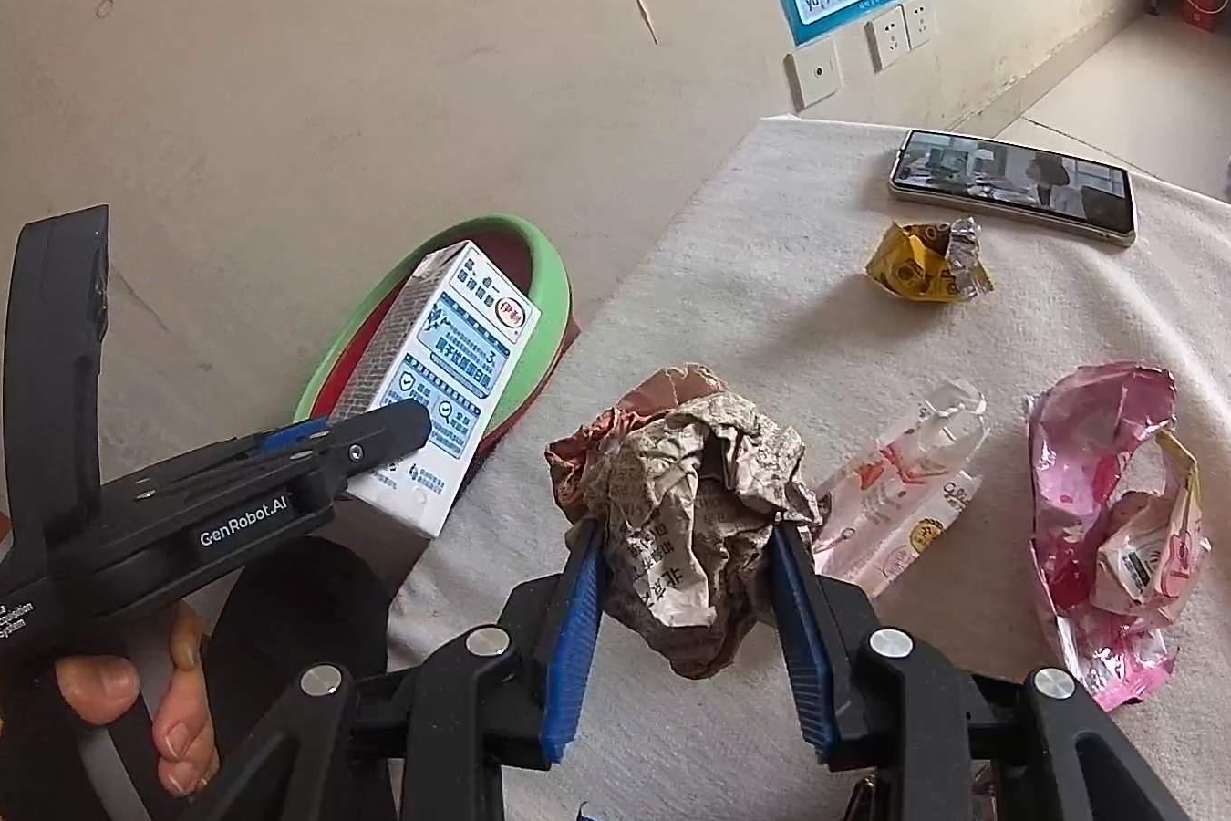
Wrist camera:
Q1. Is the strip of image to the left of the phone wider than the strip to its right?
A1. yes

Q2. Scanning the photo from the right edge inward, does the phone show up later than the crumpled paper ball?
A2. no

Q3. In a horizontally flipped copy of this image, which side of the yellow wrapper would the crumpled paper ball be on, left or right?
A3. right

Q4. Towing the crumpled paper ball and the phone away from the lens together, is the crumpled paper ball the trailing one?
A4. yes

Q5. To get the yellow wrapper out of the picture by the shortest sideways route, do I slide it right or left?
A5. right

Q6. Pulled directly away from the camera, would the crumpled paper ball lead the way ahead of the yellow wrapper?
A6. no

